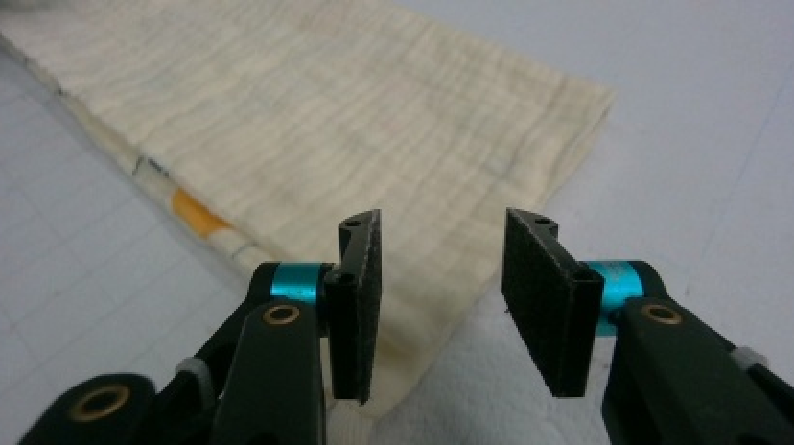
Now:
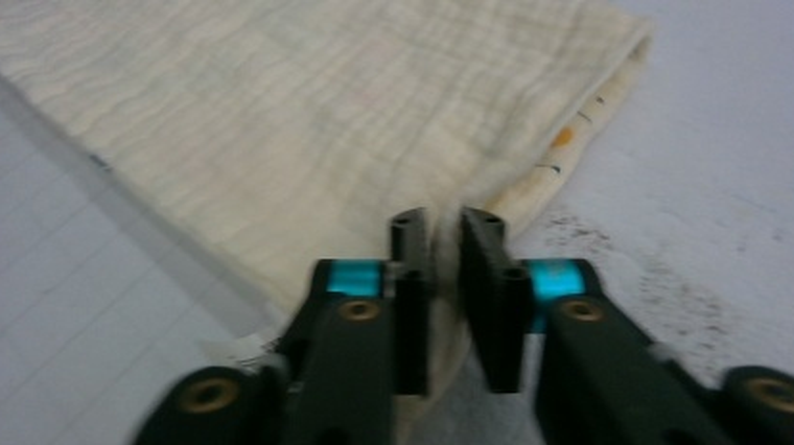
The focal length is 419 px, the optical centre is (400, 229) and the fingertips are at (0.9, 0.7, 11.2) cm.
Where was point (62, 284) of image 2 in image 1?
[74, 287]
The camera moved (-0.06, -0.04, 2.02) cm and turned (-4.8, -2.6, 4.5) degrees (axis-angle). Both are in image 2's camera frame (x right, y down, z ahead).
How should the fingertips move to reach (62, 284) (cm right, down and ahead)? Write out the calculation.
Match in image 1: (74, 287)
Lens distortion: small
With the camera's turn undone = (74, 287) rotated by (4.8, 2.6, -4.5) degrees = (110, 274)
Disparity in x = 110 - 62 = 48 px
Pixels from centre = 110 - 400 = -290 px
Depth = (focal length * move right - pixels from centre * move ahead) / disparity = (419 * (-0.06) - (-290) * 2.02) / 48 = (-25.14 - (-585.8)) / 48 = 560.66 / 48 = 11.7 cm
Right of the camera ≈ -9.6 cm
Down from the camera ≈ 1.6 cm
Offset = (right, down, depth) - fingertips = (-9.6, 1.6, 11.7) - (0.9, 0.7, 11.2) = (-10.5, 0.9, 0.5) cm
Between the fingers? no
